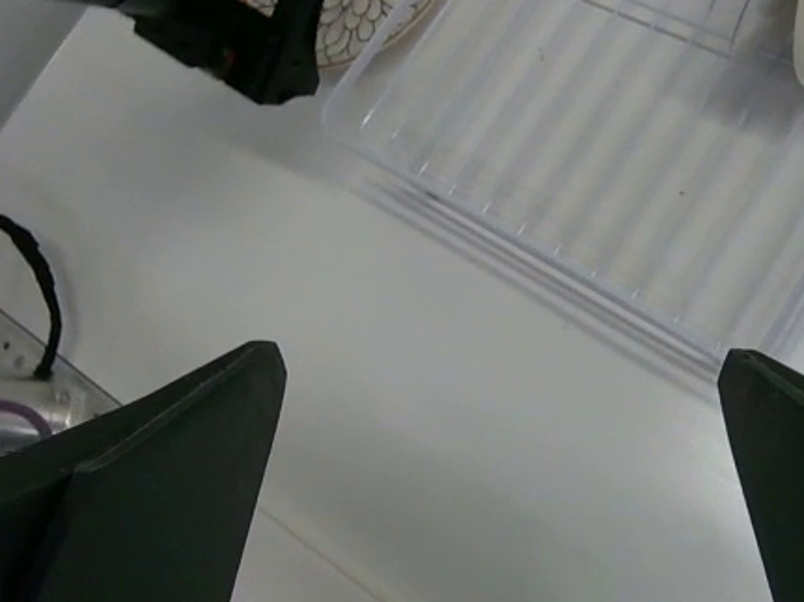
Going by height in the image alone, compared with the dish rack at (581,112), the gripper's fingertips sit lower.
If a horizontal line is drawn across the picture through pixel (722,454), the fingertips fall above it.
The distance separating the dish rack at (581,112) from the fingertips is 40.7 cm.
